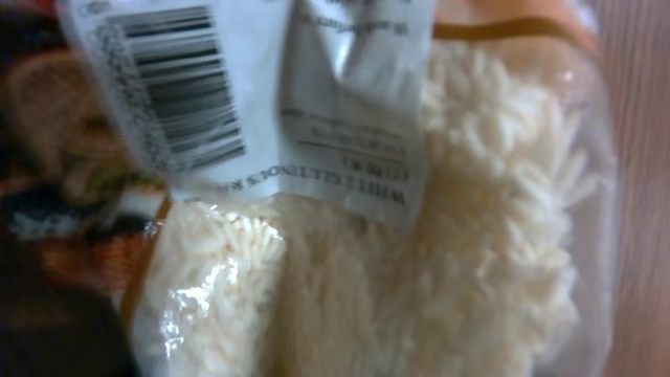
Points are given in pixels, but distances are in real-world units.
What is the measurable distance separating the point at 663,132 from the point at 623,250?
0.156 feet

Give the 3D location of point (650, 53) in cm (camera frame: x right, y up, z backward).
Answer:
(9.7, 4.1, -10.3)

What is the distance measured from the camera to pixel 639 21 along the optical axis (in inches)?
3.86

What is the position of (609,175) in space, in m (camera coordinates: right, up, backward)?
(0.096, 0.004, -0.116)

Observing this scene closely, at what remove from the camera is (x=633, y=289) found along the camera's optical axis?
0.144 metres

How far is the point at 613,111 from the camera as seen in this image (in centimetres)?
10.7

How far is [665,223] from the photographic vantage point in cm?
13.3

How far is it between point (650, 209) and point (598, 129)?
0.050 meters

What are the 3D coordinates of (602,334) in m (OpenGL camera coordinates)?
(0.119, -0.065, -0.149)

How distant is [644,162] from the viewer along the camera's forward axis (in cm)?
11.8

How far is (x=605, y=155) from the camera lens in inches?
4.41

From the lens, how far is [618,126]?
11.0cm

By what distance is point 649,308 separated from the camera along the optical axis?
152 mm

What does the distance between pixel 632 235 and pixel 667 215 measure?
0.016m

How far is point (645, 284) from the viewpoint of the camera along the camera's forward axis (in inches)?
5.71

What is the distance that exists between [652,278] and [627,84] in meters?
0.093
